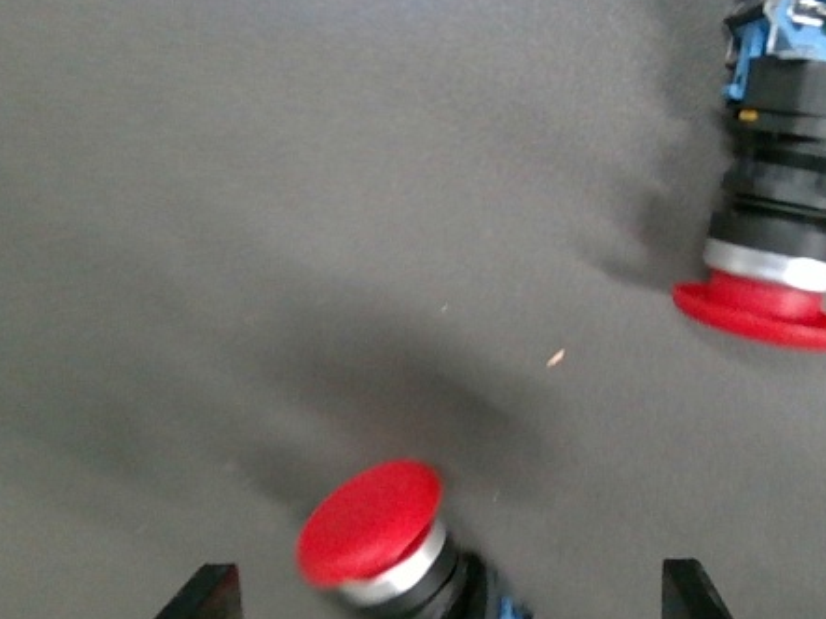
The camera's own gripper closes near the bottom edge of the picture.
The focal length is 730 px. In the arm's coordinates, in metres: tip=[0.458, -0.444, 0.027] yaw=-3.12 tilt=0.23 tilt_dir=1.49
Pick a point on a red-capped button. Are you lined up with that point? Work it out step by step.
Red-capped button: pixel (375, 519)
Spot straight below the gripper: (454, 609)
Offset right in the picture ≈ -0.016 m
Offset up in the picture ≈ 0.024 m
Picture right, in the arm's axes = (cos(yaw), sin(yaw)) = (cos(-3.12), sin(-3.12)) = (-1.000, -0.022)
Picture up, in the arm's axes = (-sin(yaw), cos(yaw)) = (0.022, -1.000)
Move = offset right × picture right + offset up × picture up = -0.016 × (-1.000, -0.022) + 0.024 × (0.022, -1.000) = (0.017, -0.024) m
New position = tip + move = (0.458, -0.444) + (0.017, -0.024) = (0.475, -0.468) m
Distance to move = √(0.017² + (-0.024)²) = 0.029 m
Lined up (within 0.02 m)? 0.029 ≥ 0.02, so no
